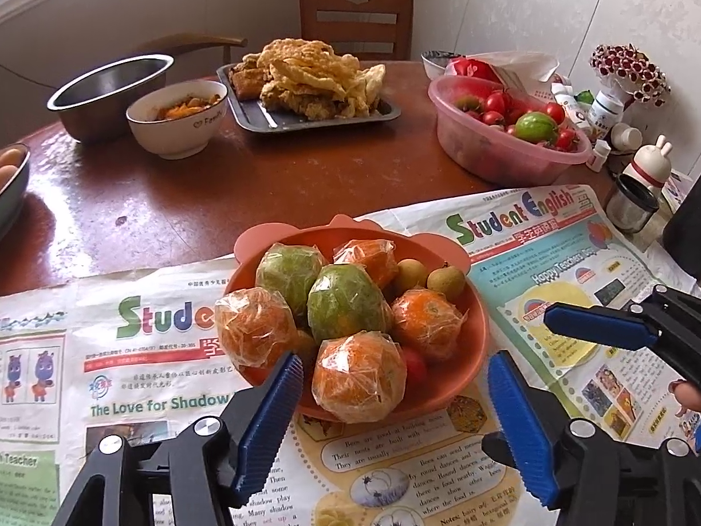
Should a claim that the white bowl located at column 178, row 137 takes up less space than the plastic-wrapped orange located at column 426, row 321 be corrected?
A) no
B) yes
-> B
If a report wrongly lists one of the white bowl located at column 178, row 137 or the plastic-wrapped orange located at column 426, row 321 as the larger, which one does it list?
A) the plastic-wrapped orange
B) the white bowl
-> A
